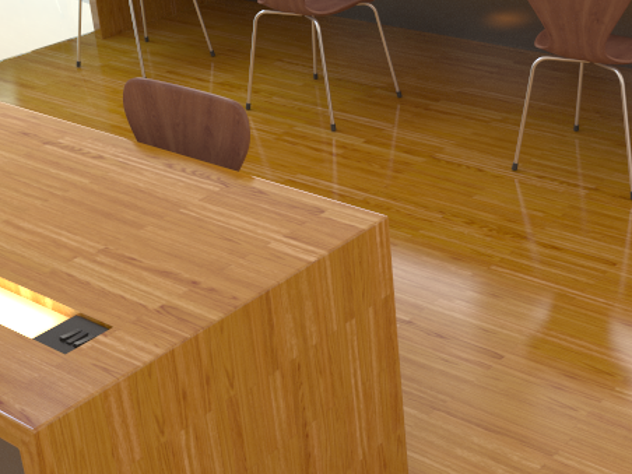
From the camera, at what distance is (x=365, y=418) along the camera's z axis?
230cm

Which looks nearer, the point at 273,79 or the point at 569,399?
the point at 569,399

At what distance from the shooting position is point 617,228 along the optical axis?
3.37m

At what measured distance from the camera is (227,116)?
8.39 feet

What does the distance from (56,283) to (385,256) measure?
1.86 ft

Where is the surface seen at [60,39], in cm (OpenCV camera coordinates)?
(-110, -85, 538)

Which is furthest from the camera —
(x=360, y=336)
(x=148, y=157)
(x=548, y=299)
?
(x=548, y=299)

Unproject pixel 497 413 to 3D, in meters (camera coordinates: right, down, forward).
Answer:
(0.39, 0.38, 2.67)

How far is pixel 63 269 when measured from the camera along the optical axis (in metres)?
2.14

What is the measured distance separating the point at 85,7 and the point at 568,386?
3379 millimetres

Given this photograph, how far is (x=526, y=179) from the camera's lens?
12.2 ft

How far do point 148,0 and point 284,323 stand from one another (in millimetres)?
3716

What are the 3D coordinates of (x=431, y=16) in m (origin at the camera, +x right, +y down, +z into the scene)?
(0.47, -0.91, 5.02)

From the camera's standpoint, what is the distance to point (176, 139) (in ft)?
8.86

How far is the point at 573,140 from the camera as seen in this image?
12.9 ft

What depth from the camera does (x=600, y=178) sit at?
366 cm

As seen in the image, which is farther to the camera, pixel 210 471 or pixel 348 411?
pixel 348 411

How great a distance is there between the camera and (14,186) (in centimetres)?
248

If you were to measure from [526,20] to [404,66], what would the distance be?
19.9 inches

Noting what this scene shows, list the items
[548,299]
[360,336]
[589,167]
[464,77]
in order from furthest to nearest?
[464,77], [589,167], [548,299], [360,336]

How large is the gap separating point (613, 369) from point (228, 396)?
1.11 meters

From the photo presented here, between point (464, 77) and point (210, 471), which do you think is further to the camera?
point (464, 77)

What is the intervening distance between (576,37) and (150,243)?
1723mm
